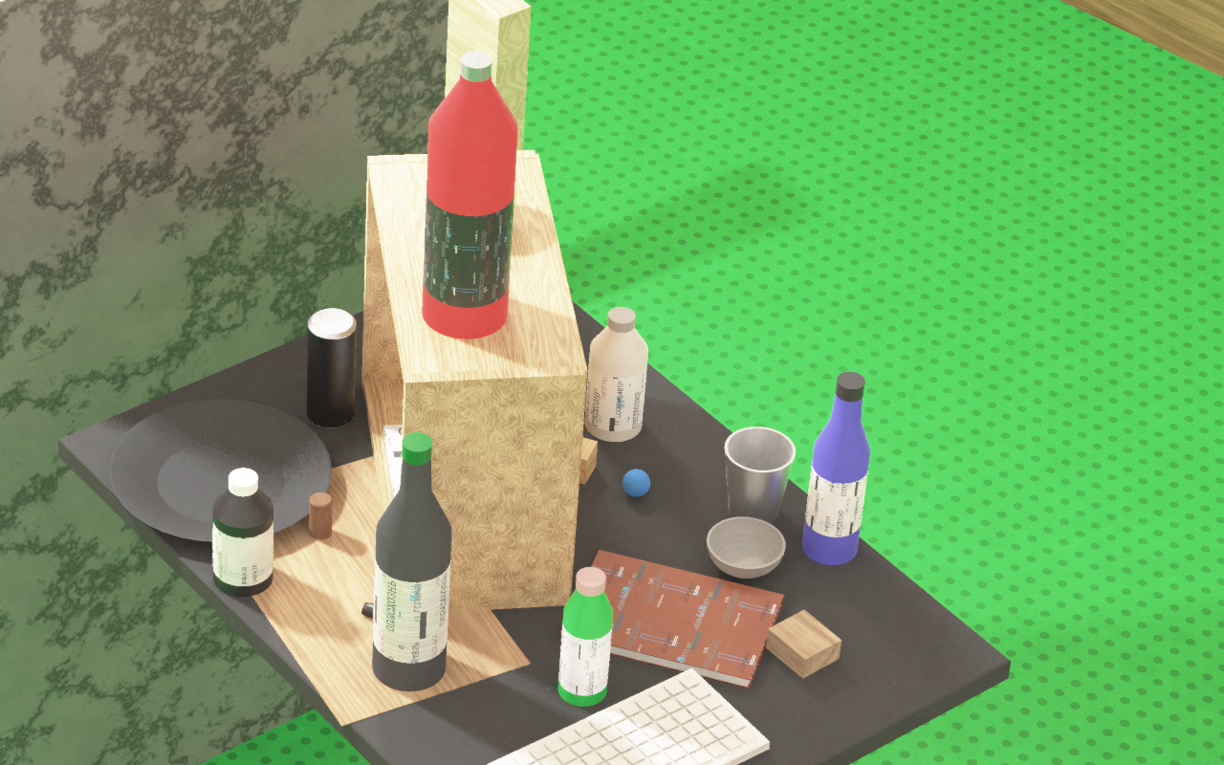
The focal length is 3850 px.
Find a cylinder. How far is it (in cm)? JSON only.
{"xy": [320, 515], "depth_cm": 409.0}
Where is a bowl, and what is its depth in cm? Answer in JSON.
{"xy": [745, 547], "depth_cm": 414.1}
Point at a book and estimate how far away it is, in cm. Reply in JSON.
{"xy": [687, 619], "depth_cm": 403.3}
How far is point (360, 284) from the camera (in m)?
4.64
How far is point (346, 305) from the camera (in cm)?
464.2
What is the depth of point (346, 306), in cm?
464.3
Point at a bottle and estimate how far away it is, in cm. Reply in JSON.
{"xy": [585, 641], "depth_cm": 388.3}
